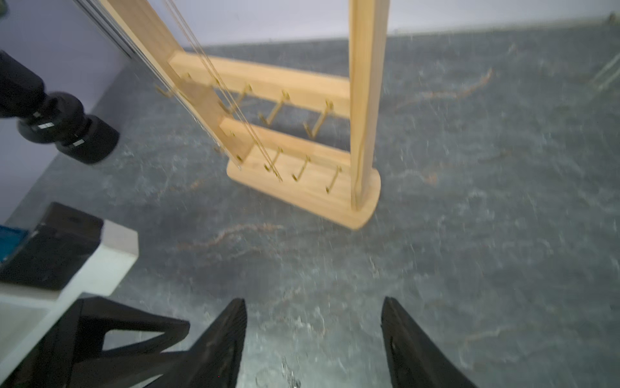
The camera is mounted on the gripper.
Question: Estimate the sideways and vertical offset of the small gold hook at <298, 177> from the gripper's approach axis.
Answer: left by 0.9in, then down by 1.8in

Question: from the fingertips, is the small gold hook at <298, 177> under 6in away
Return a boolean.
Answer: false

